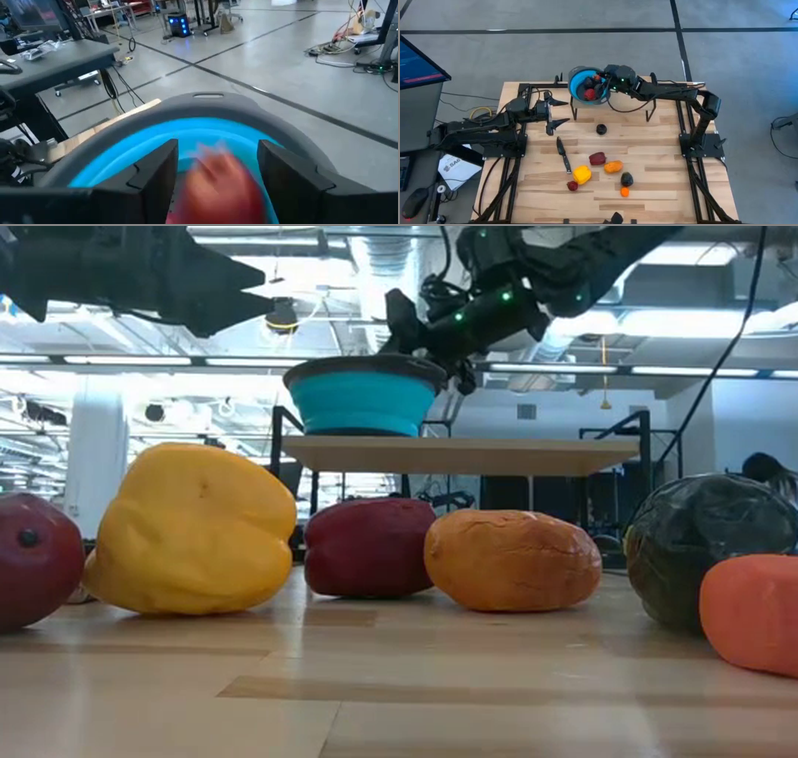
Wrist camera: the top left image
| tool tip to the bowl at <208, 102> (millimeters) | 97 |
